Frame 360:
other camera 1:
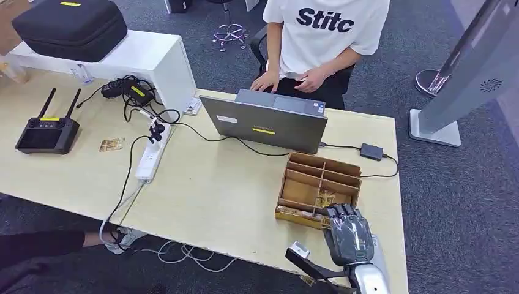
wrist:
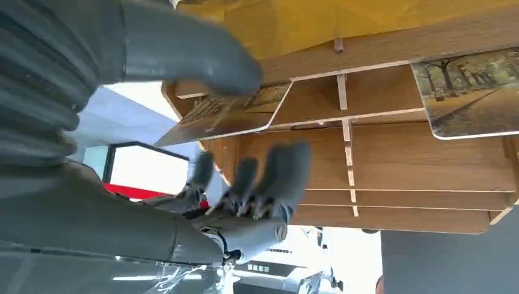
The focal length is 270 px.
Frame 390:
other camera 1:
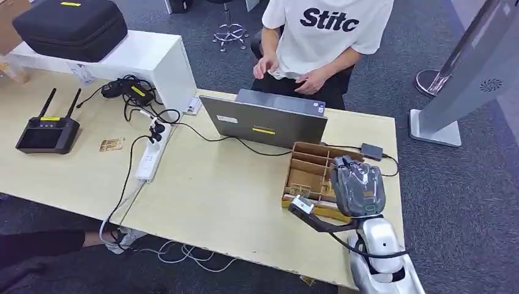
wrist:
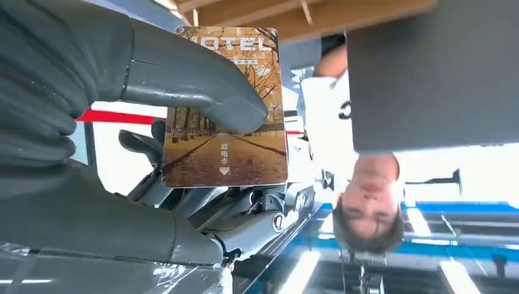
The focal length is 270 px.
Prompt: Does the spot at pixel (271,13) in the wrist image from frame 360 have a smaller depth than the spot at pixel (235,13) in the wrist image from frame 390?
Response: yep

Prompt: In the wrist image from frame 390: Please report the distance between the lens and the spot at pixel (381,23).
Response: about 9.1 inches

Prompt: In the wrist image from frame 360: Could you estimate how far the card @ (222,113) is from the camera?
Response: about 5.0 inches

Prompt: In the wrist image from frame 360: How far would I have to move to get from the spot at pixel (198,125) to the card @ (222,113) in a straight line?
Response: about 0.5 inches

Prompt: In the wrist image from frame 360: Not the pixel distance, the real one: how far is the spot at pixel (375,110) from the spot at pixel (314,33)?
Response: about 2.1 inches

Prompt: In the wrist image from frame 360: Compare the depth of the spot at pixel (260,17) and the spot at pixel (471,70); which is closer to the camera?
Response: the spot at pixel (471,70)

